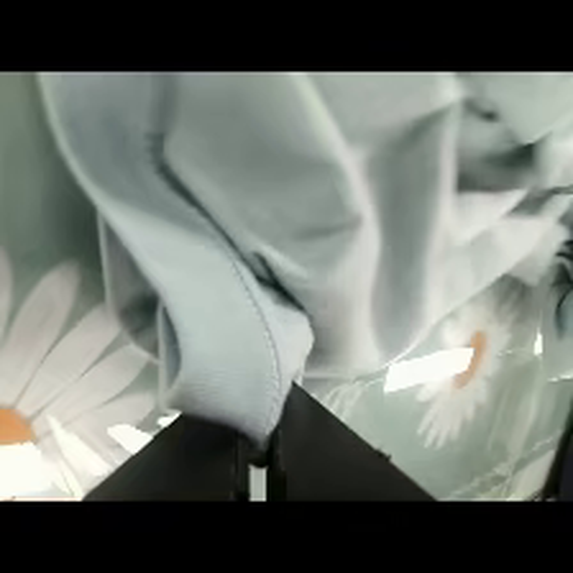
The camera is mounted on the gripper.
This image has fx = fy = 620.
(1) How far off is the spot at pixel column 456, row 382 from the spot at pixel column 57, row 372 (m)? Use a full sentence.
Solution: As the crow flies, the spot at pixel column 57, row 372 to the spot at pixel column 456, row 382 is 0.284 m.
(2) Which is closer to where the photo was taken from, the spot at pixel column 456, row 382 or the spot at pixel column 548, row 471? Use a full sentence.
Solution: Depth-wise, of the spot at pixel column 456, row 382 and the spot at pixel column 548, row 471, the nearer is the spot at pixel column 456, row 382.
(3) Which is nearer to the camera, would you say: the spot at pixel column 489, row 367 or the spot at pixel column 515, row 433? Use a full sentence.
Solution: Looking at the spot at pixel column 489, row 367 and the spot at pixel column 515, row 433, what sits nearer the lens is the spot at pixel column 489, row 367.
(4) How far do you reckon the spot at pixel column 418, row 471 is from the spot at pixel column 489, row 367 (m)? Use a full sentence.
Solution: A straight line from the spot at pixel column 418, row 471 to the spot at pixel column 489, row 367 would be 0.092 m long.
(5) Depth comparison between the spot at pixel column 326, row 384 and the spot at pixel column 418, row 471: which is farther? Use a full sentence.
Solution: Of the spot at pixel column 326, row 384 and the spot at pixel column 418, row 471, the one with the larger depth is the spot at pixel column 418, row 471.
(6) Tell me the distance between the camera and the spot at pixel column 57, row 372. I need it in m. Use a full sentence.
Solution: Along the camera's viewing axis, the spot at pixel column 57, row 372 is 0.178 m out.
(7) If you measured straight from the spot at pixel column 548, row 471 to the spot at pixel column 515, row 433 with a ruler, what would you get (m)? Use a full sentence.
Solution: The actual distance between the spot at pixel column 548, row 471 and the spot at pixel column 515, row 433 is close to 0.175 m.
